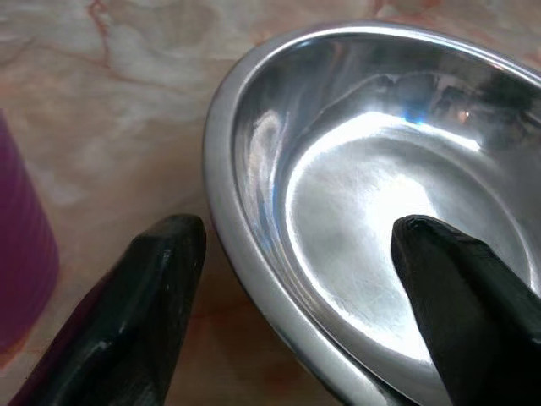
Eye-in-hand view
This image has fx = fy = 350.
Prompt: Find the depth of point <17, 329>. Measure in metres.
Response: Its depth is about 0.098 m.

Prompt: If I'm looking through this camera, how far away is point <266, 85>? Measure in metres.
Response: Close to 0.129 m.

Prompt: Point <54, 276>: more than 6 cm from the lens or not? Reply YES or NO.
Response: YES

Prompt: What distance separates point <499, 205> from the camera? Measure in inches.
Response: About 6.5 in.

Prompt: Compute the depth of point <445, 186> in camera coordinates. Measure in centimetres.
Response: It's roughly 16.7 cm from the lens.

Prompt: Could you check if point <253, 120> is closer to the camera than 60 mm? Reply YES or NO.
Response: NO

